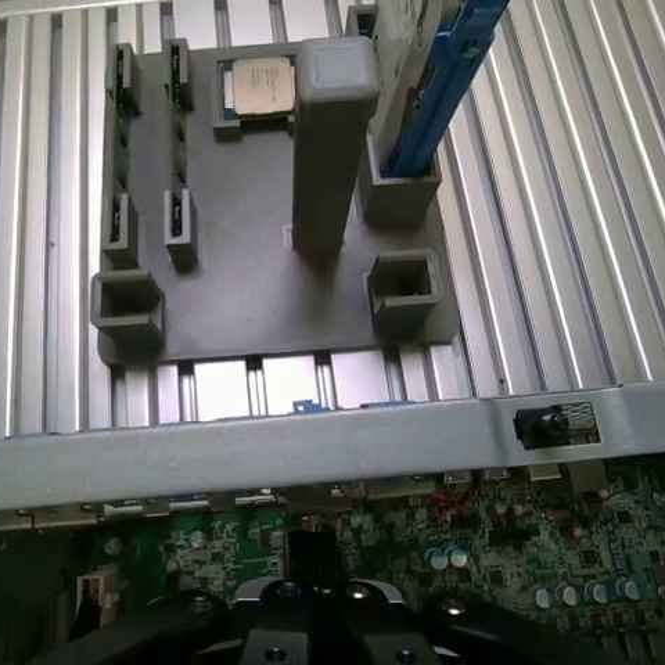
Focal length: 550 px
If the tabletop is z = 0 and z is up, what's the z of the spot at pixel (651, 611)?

2.4cm

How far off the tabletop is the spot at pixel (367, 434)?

17.4cm

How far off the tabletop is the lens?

30.4cm

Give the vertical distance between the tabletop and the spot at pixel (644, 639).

2.5cm

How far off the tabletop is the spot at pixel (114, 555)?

2.0cm

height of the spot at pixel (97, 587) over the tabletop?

4.1cm

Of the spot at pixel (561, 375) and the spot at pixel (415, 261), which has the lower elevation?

The spot at pixel (561, 375)

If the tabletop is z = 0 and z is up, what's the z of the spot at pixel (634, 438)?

17.3cm

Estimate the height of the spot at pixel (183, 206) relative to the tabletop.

3.2cm

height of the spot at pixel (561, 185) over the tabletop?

0.0cm

